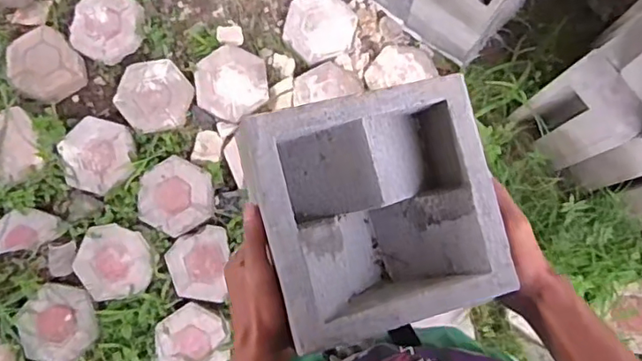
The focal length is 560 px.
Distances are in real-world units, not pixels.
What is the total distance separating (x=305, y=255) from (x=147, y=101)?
3.829ft

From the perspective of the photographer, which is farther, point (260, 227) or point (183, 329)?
point (183, 329)

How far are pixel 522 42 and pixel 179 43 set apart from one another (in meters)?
0.932

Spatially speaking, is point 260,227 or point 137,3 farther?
point 137,3

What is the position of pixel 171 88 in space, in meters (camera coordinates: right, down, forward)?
(-0.403, -0.248, 1.508)

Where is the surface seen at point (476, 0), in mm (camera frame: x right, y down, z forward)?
(369, -428, 1328)

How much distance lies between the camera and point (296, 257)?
444 mm

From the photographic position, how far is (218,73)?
1.520m

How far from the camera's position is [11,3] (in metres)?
1.575

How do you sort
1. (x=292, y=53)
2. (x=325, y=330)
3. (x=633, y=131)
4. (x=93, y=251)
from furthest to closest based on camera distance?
(x=292, y=53) > (x=93, y=251) > (x=633, y=131) > (x=325, y=330)

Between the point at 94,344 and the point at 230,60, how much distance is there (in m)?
0.826

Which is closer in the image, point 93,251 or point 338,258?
point 338,258

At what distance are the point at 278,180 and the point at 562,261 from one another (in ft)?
3.776

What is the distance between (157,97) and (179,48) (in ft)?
0.558

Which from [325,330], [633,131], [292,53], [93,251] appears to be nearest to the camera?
[325,330]

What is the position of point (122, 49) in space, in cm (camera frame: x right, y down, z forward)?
(-53.5, -35.2, 150.4)

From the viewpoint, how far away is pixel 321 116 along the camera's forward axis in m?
0.462

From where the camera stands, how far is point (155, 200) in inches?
58.15

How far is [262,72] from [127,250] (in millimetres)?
601

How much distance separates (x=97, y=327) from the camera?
56.31 inches

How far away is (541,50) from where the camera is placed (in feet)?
4.836

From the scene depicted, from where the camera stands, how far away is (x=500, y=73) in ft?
5.076

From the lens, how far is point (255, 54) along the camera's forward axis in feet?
5.121
